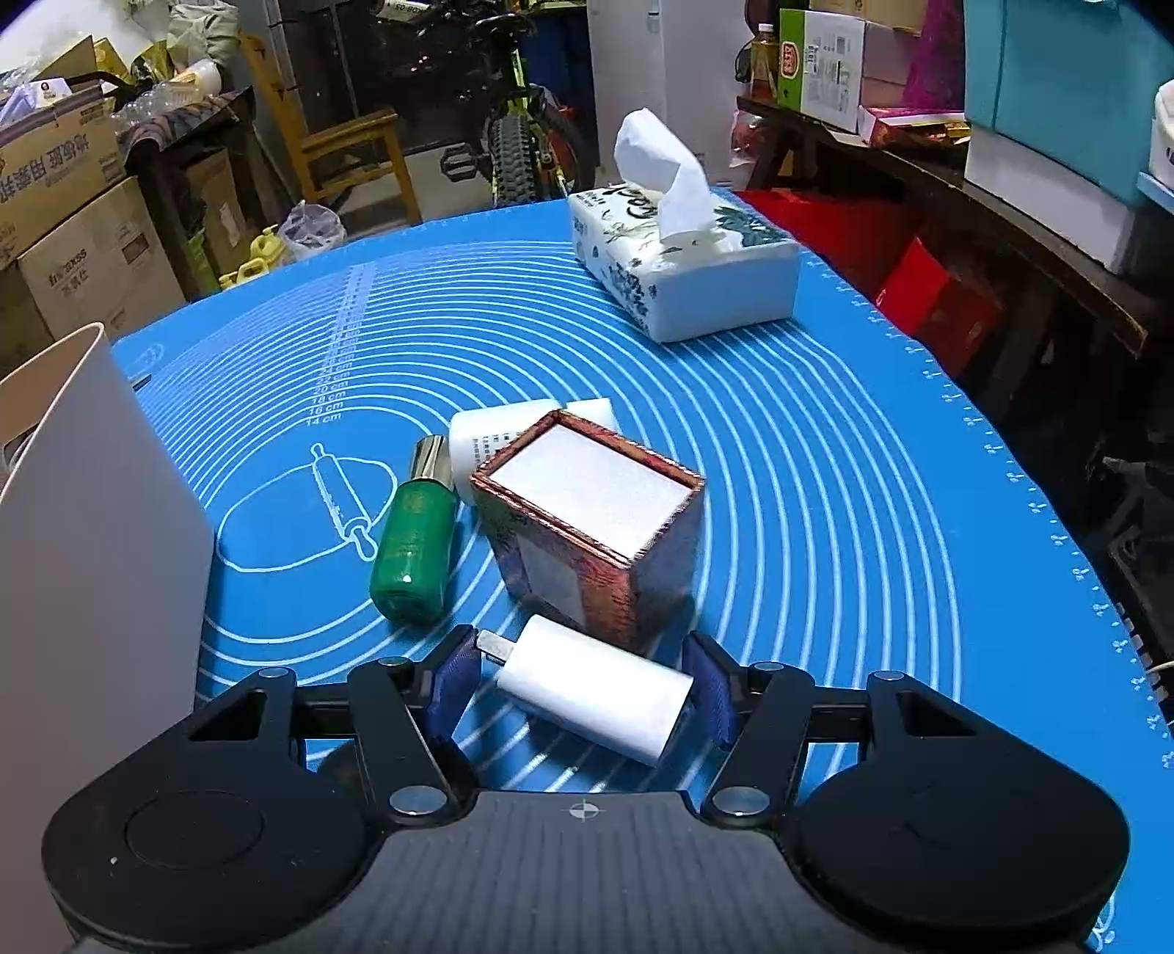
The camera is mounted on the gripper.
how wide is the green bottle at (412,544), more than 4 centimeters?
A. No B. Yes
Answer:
A.
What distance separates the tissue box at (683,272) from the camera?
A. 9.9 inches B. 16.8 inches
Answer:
A.
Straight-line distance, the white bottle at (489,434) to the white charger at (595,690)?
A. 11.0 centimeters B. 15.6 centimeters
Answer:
A.
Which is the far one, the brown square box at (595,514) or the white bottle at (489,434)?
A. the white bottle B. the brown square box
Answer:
A.
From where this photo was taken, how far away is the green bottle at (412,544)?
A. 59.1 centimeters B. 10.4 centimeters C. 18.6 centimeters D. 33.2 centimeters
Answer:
C.
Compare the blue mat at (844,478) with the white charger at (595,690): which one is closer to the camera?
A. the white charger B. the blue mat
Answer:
A.
